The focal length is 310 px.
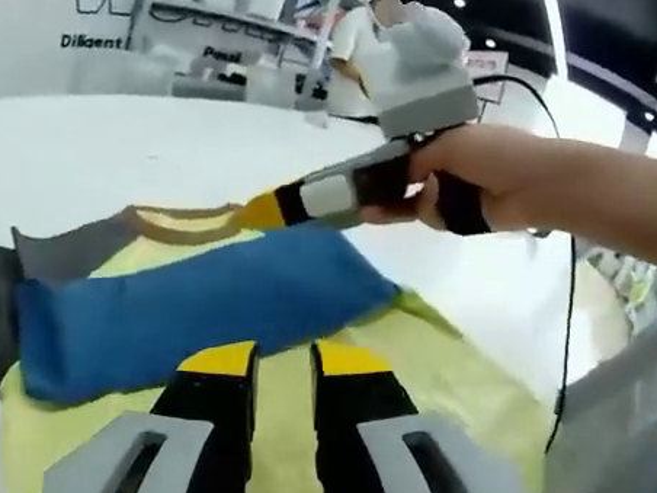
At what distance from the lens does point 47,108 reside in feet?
1.49

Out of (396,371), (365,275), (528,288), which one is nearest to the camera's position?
(396,371)

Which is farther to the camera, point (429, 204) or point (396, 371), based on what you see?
point (396, 371)

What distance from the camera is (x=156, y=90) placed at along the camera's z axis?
3.129ft

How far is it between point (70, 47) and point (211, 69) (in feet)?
3.99

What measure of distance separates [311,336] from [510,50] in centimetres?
600.8

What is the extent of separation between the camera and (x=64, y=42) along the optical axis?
1.27m

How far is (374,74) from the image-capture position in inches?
6.35

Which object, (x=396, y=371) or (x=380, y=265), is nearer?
(x=396, y=371)

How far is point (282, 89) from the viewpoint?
2119mm

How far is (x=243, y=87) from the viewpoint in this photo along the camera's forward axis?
2015mm

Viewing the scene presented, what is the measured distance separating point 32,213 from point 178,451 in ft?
1.02

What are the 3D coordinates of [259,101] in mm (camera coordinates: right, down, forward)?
(-474, -1029, 1978)

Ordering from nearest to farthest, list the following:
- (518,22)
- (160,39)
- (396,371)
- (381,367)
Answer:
(381,367), (396,371), (160,39), (518,22)

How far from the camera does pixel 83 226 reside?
22.1 centimetres

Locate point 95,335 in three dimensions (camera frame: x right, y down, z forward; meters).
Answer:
(-0.137, 0.060, 0.142)

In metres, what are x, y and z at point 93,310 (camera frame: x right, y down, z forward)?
(-0.148, 0.047, 0.154)

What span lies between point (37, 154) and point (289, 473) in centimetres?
50.0

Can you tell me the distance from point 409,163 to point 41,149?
51.1 centimetres

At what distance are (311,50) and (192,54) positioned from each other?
1.30 m

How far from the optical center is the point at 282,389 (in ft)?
0.59

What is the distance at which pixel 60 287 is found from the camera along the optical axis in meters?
0.15

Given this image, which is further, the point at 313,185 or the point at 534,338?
the point at 534,338
